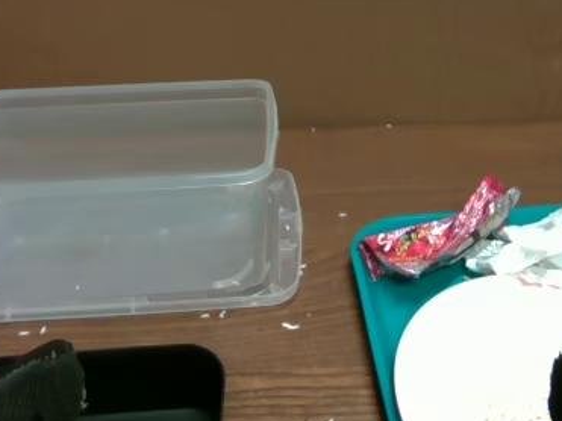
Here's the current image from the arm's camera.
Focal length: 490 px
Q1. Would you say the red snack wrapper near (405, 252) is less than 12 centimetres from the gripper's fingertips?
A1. No.

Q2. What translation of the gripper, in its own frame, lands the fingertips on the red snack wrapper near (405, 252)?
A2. Right: 6.5 centimetres; down: 12.7 centimetres; forward: 23.8 centimetres.

